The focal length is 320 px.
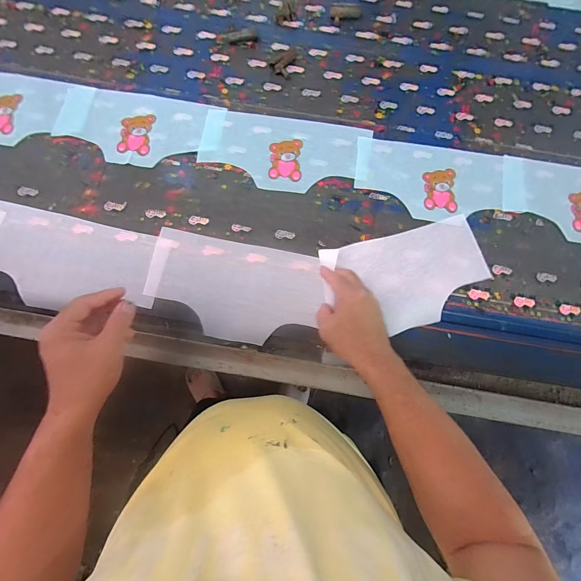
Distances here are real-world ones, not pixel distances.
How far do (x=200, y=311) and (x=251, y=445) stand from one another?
253 mm

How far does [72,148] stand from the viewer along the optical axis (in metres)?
0.584

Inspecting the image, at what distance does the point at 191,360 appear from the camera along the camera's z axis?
513 mm

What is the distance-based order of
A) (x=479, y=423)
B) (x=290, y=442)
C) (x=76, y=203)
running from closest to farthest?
1. (x=290, y=442)
2. (x=76, y=203)
3. (x=479, y=423)

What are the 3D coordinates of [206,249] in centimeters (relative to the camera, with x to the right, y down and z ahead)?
(-14.3, -6.9, 54.4)

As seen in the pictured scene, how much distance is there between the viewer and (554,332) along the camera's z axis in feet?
1.758

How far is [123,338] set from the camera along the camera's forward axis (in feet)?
1.214

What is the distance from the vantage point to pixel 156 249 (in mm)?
542

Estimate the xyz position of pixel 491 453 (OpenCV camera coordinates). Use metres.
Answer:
(0.948, 0.766, 1.498)

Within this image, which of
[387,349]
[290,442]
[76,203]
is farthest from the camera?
[76,203]

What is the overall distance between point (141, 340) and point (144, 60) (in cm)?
56.5

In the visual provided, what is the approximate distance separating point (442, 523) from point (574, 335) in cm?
40.5

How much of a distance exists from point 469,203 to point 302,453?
1.686 feet

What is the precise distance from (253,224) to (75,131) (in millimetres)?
387

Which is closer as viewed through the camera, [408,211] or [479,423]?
[408,211]

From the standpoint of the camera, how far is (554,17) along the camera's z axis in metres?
0.700

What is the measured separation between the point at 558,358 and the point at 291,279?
46.9cm

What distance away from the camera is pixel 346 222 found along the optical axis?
1.841 feet

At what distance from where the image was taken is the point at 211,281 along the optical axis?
0.536m

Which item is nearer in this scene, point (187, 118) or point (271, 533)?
point (271, 533)

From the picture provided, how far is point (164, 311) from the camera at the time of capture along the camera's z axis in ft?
1.757

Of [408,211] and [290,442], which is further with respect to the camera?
[408,211]

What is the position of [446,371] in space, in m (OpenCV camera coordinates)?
(0.265, 0.138, 0.540)
